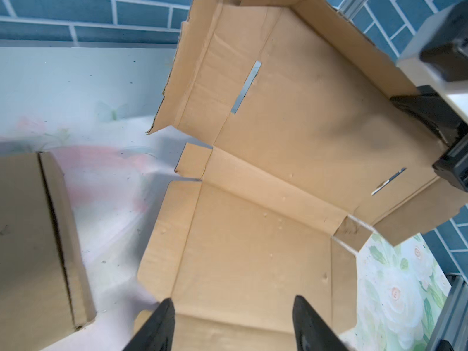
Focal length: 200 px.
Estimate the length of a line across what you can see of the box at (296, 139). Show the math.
Actual span ≈ 31.7 cm
Opposite edges: (150, 291), (381, 52)
Span in the image = √((381 - 150)² + (291 - 52)²) = 332 px
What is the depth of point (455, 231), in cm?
51.6
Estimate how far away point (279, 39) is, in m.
0.195
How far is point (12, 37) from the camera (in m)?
0.289
